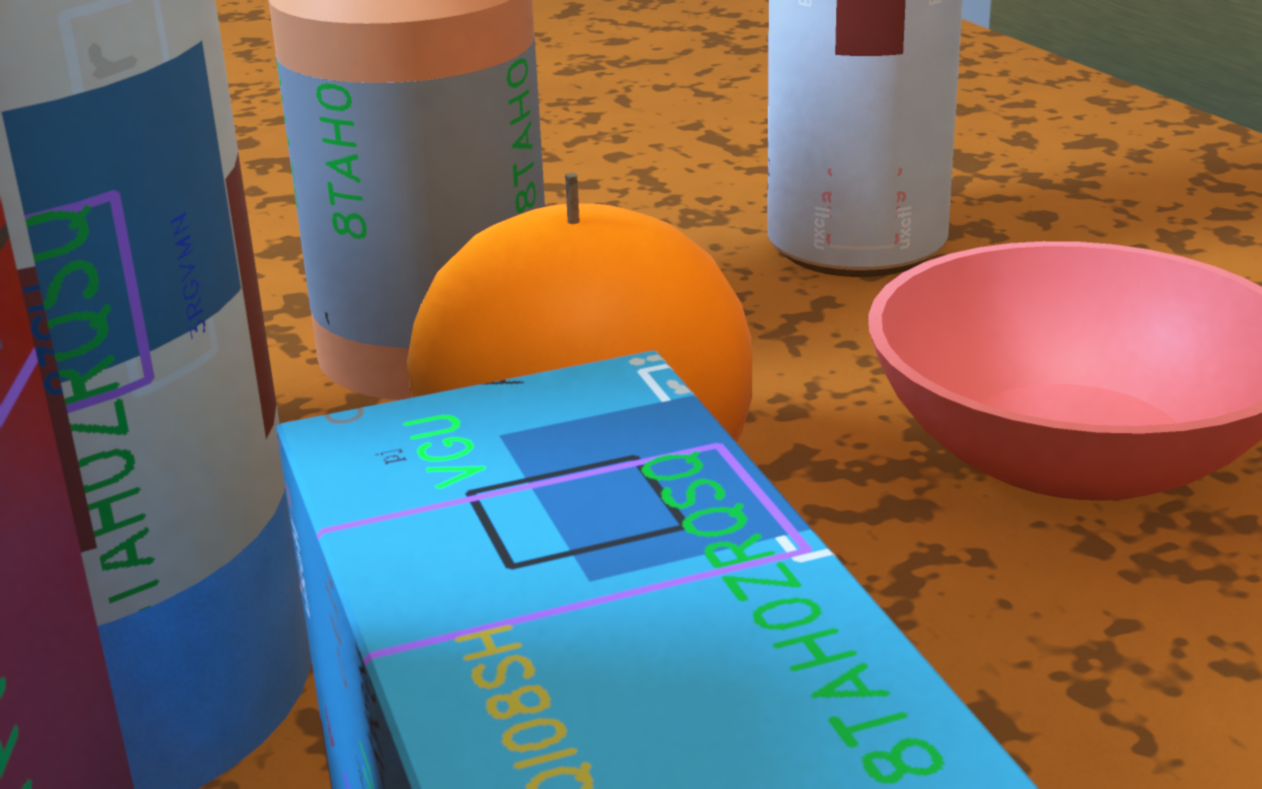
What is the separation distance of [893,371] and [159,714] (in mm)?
168

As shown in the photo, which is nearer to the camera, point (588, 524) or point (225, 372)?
point (588, 524)

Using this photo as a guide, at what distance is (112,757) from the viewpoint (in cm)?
20.7

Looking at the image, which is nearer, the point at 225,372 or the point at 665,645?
the point at 665,645

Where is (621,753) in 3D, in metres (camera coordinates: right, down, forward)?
(-0.001, 0.039, 0.182)

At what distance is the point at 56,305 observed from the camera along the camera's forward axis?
0.801 ft

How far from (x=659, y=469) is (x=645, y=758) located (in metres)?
0.061

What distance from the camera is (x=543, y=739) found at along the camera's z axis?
184mm

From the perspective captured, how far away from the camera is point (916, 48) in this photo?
17.41 inches

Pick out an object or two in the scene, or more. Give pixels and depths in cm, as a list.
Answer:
- bowl (1077, 364): 40.8 cm

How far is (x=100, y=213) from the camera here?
0.244m

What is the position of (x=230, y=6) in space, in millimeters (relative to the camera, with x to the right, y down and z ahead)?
(-184, -178, 763)

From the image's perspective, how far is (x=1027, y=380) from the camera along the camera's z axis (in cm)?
40.7

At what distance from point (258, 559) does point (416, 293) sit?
12.5 centimetres

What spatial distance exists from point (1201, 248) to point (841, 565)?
1.030 ft

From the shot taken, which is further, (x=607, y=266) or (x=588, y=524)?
(x=607, y=266)

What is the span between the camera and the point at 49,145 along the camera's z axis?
23.5 cm

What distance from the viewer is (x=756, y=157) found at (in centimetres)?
56.5
